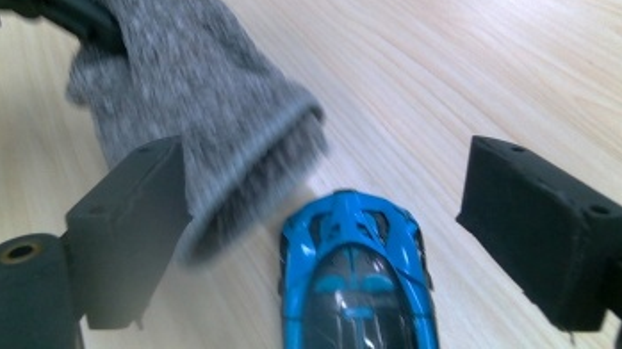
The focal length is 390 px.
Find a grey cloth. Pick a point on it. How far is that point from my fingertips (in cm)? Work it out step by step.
Where the fingertips would meet: pixel (320, 157), depth ≈ 11.2 cm
Grey cloth: pixel (195, 86), depth ≈ 16.6 cm
Forward = object depth - fingertip depth = 16.6 - 11.2 = 5.4 cm
Right of the fingertips ≈ -4.9 cm
Down from the fingertips ≈ -2.7 cm
Total distance = √(forward² + right² + down²) = √(5.4² + (-4.9)² + (-2.7)²) = 7.8 cm
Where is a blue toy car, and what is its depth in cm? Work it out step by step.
Location: (355, 287)
Edge pixels: (282, 269), (426, 269)
Apparent span = 426 - 282 = 144 px
Real span ≈ 6.2 cm
Distance = focal length · real span / apparent span = 390 · 6.2 / 144 = 16.8 cm
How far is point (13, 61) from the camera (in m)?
0.323
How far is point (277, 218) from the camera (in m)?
0.214
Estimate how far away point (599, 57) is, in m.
0.241
